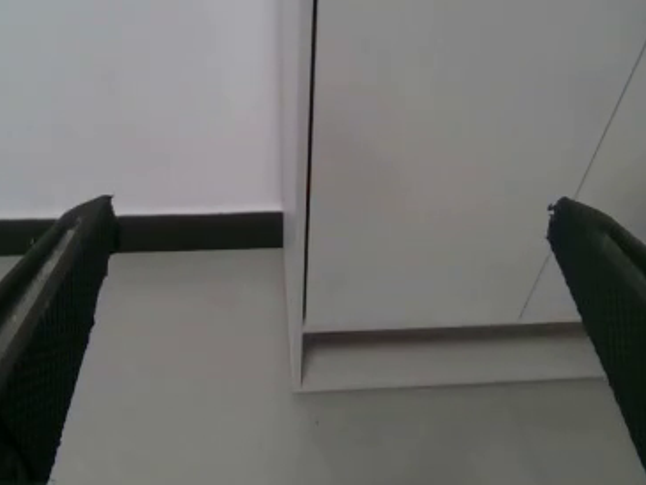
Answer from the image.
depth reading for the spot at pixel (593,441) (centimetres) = 62
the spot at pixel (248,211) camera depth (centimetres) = 73
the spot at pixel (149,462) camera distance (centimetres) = 56
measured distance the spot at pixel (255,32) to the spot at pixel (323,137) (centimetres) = 24
